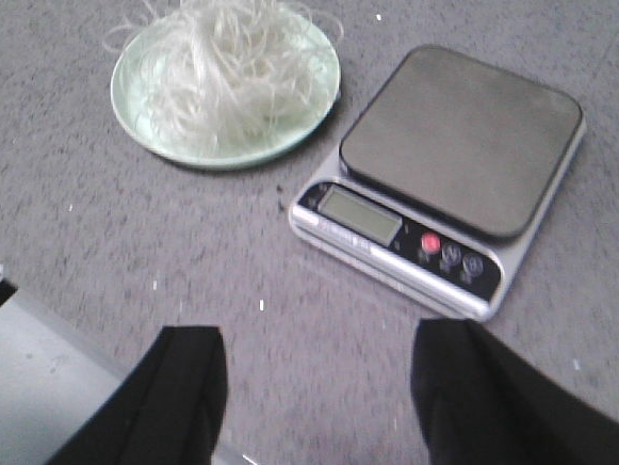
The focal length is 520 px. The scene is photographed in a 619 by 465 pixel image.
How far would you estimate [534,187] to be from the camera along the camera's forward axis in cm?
34.8

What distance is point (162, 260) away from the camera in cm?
36.2

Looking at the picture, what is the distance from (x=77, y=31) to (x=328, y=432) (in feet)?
1.367

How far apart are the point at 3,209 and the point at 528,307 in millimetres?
373

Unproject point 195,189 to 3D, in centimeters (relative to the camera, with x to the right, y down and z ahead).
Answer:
(-8.6, -3.3, 39.4)

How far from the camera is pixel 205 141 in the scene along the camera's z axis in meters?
0.379

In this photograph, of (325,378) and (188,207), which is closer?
(325,378)

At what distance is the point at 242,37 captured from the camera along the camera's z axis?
1.197 feet

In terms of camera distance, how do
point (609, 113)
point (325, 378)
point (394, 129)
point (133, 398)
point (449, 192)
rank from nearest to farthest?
point (133, 398) → point (325, 378) → point (449, 192) → point (394, 129) → point (609, 113)

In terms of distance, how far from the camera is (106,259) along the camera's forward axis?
36.3 cm

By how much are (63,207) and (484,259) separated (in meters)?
0.298

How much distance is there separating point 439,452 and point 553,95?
1.184 ft

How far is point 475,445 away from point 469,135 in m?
0.318

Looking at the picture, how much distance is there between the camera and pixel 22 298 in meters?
0.356

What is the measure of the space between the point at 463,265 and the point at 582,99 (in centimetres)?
20.9

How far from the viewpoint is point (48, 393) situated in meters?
1.183

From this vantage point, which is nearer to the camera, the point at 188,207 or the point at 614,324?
the point at 614,324

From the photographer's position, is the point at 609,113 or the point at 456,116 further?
the point at 609,113

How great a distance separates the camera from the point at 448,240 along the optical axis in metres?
0.343

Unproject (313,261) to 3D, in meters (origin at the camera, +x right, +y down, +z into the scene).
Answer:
(0.003, 0.020, 0.361)

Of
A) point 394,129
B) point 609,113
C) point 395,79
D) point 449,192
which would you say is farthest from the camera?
point 609,113

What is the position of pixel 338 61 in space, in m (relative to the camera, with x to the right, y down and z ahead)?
(0.024, -0.141, 0.430)

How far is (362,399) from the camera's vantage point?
315 mm
